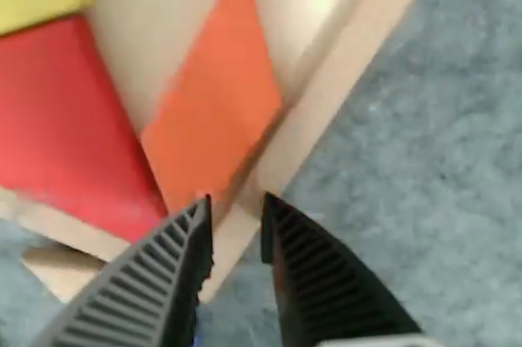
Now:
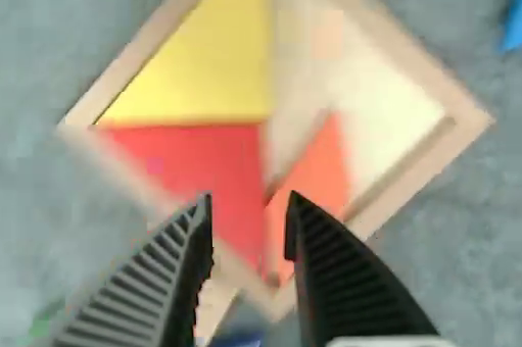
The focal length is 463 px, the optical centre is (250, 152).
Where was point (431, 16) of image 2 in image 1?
out of view
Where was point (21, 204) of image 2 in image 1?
out of view
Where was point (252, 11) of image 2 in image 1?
out of view
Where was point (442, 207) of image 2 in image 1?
[408, 80]
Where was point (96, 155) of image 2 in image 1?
out of view
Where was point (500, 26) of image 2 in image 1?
out of view
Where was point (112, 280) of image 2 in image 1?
on the gripper
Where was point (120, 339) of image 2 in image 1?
on the gripper
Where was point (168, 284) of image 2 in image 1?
on the gripper
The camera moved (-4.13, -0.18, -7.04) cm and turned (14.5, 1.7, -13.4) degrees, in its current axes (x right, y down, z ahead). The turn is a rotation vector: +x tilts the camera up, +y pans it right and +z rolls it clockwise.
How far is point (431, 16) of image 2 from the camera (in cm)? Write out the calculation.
In image 1: out of view, so can't triangulate
Depth: about 17.1 cm
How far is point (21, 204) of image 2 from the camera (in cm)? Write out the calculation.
In image 1: out of view, so can't triangulate
Depth: about 19.4 cm
